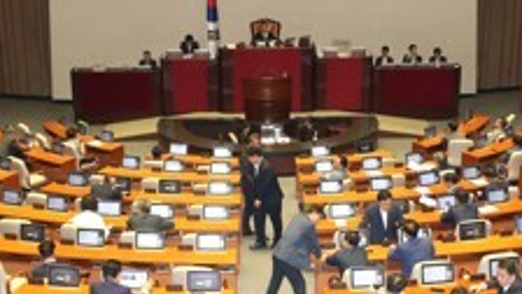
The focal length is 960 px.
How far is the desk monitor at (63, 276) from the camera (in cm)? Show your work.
Opposite edges: (47, 275), (80, 275)
Physical span: about 37.6 cm
Span in pixels = 80 - 47 = 33 px
Distance from the camera = focal length * physical span / span in pixels = 960 * 37.6 / 33 = 1093.8 cm
